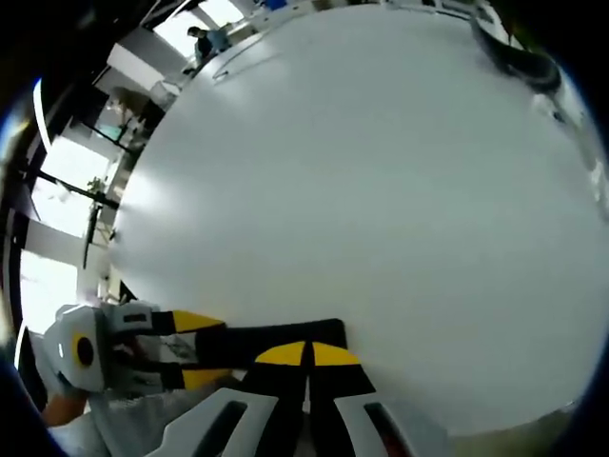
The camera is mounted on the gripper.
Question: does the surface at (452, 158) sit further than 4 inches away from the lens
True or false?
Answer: True

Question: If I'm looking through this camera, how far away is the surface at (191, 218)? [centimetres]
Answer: 23.3 centimetres

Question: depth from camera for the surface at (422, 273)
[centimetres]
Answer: 11.8 centimetres

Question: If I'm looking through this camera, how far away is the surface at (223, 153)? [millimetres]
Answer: 242 millimetres

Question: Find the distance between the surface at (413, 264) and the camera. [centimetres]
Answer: 12.2 centimetres

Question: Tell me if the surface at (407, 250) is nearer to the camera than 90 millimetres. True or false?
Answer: False

